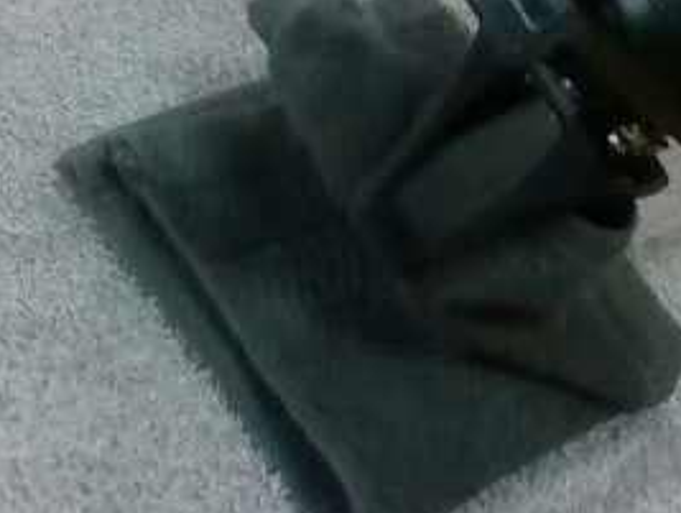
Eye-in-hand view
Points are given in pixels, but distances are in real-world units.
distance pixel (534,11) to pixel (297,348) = 4.3 inches
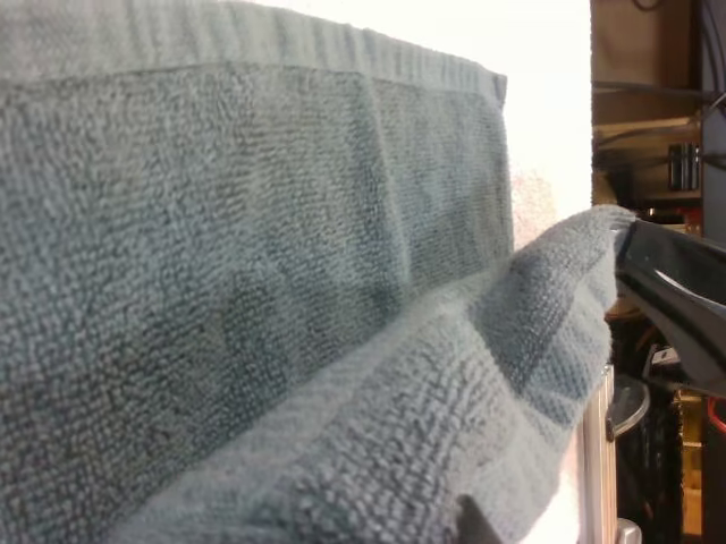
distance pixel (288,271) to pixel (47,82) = 1.9 inches
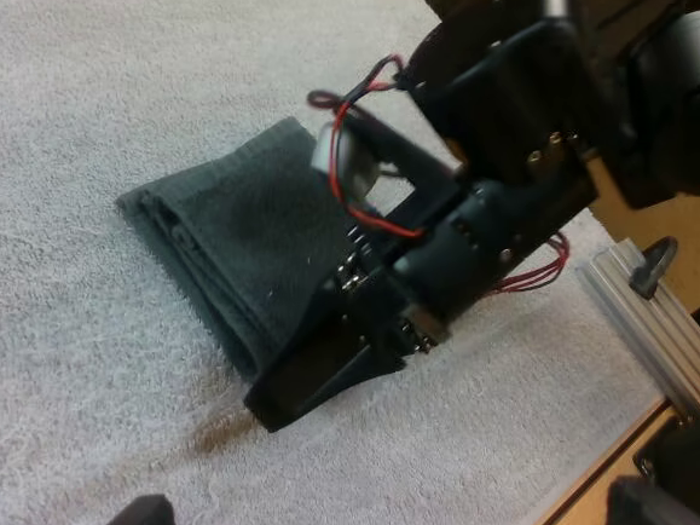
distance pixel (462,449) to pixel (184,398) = 6.5 inches
